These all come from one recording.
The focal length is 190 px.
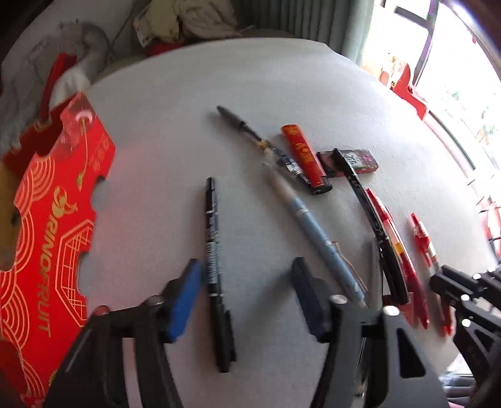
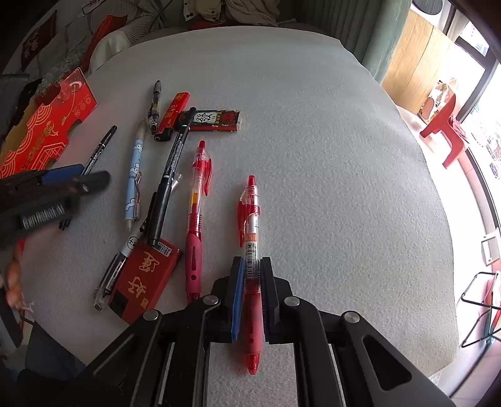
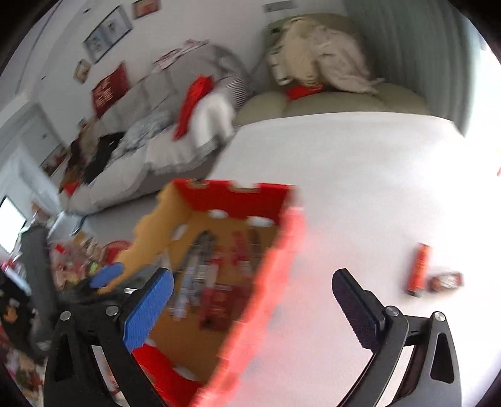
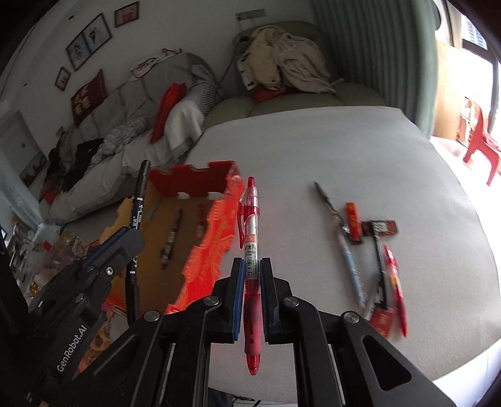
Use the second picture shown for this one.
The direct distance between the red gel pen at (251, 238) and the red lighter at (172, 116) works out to 151 mm.
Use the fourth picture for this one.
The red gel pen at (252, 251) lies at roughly 121 mm from the camera.
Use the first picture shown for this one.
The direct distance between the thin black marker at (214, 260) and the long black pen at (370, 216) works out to 111 mm.
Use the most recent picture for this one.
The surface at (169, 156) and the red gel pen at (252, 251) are 1069 mm apart.
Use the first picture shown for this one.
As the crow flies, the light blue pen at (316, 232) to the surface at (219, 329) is 89 mm.
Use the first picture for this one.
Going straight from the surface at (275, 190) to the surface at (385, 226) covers 91 mm.
